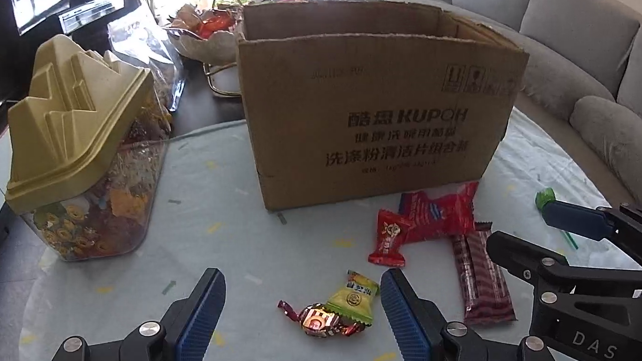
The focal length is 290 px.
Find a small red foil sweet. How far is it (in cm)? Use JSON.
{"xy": [393, 228], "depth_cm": 21.4}
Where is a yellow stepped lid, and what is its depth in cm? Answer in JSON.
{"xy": [84, 101], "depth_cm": 18.1}
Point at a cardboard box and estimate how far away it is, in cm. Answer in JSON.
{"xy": [364, 99], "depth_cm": 18.0}
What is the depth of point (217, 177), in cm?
29.0
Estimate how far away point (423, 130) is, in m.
0.207
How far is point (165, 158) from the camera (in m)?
0.320
